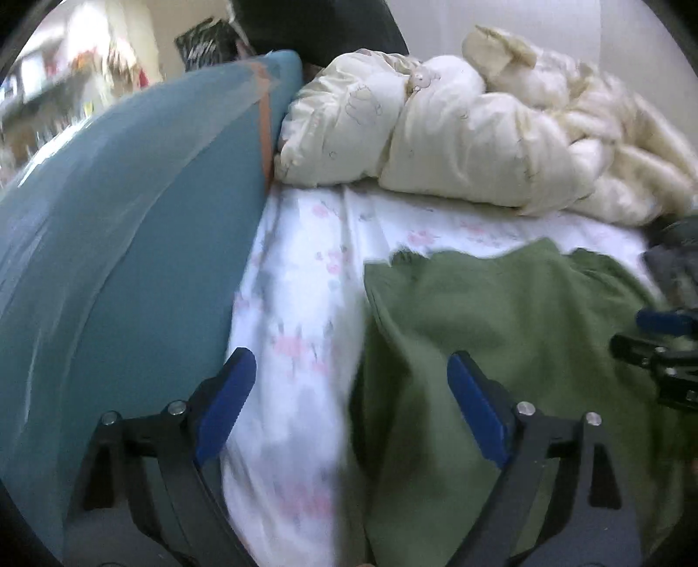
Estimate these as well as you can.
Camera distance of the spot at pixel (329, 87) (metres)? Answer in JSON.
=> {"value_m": 0.393}
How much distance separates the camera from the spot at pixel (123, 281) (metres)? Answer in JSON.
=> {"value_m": 0.086}
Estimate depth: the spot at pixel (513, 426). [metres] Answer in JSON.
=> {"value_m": 0.061}
